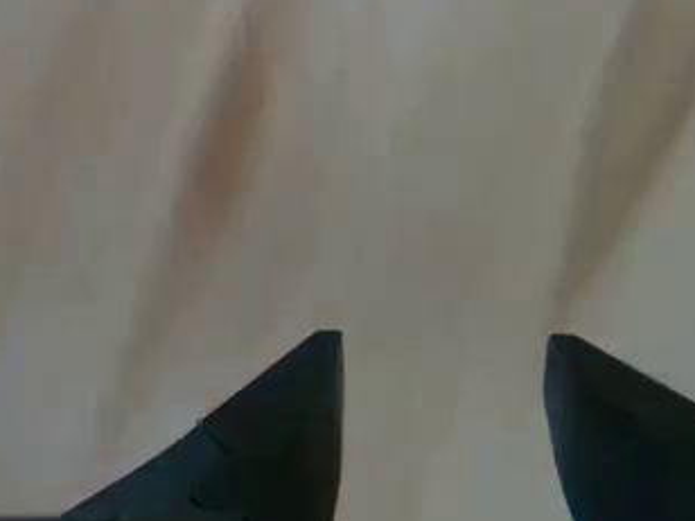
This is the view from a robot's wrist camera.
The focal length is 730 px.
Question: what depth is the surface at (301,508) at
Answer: 2.9 in.

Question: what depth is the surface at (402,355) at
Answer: 7.7 in.

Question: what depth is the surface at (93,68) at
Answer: 7.2 in.

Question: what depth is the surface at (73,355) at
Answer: 7.4 in.

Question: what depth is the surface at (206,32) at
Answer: 7.3 in.

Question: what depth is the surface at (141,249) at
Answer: 7.4 in.

